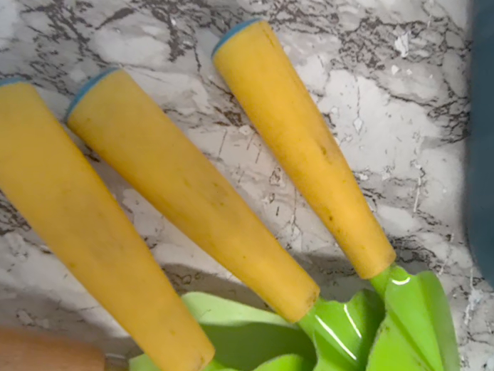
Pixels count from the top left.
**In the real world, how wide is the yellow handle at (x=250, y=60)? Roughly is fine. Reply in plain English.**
For the yellow handle at (x=250, y=60), the width is 21 mm.

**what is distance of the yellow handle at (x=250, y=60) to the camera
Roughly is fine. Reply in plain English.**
The yellow handle at (x=250, y=60) lies at roughly 172 mm from the camera.

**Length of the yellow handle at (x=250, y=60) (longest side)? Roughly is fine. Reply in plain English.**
The estimated length of the yellow handle at (x=250, y=60) is 100 mm.

